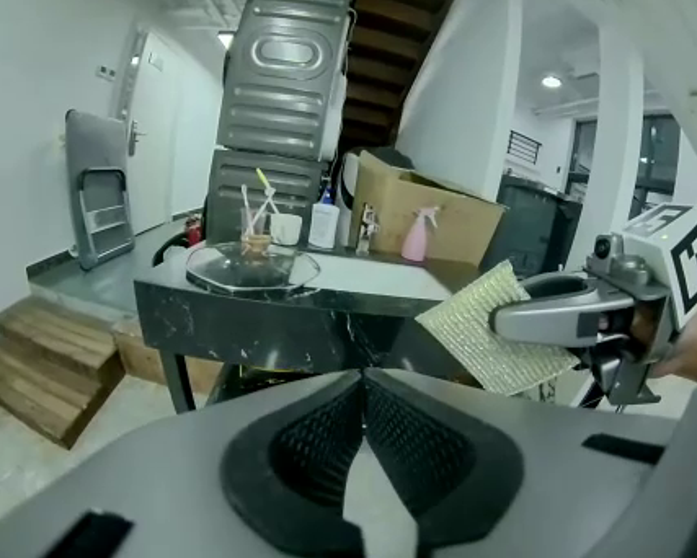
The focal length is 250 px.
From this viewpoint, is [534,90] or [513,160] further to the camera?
[513,160]

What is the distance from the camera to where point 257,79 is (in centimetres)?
83.6

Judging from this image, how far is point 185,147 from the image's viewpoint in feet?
8.61

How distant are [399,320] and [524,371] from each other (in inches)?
11.88

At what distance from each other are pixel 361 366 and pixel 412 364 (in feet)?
0.36

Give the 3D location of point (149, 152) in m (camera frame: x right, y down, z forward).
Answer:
(-2.117, -1.276, 1.983)

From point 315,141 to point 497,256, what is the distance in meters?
1.21

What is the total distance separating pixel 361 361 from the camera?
0.49 m

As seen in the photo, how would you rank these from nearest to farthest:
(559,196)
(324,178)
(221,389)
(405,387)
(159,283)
(405,387)
(159,283)
(221,389)
(324,178)
(559,196)

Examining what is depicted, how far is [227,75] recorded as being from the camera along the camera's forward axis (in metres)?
0.81

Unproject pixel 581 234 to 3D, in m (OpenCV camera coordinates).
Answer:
(1.531, -0.257, 1.227)

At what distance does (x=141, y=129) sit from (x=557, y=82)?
19.650 feet

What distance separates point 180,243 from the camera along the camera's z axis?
1.41 m

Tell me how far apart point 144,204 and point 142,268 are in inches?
41.60

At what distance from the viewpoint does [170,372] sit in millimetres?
487

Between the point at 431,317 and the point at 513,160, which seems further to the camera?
the point at 513,160

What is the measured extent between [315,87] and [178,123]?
264.0 centimetres

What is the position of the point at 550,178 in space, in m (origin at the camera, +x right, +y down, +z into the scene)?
(4.729, -2.240, 4.446)

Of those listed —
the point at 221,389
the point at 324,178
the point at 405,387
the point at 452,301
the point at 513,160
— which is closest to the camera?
the point at 405,387

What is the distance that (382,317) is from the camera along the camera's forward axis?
18.22 inches

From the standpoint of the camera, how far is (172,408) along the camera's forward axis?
1.01m

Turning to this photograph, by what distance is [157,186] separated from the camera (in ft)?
7.56
